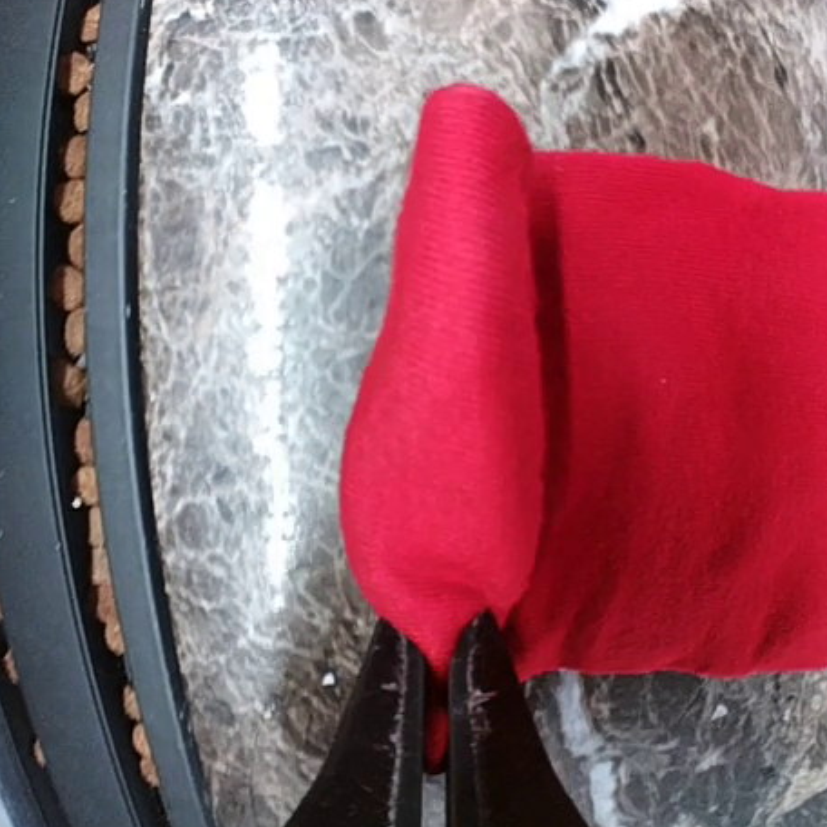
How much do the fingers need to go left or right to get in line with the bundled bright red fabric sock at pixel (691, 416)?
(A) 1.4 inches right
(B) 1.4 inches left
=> (A)
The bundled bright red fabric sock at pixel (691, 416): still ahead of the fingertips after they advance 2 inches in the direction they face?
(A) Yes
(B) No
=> (B)
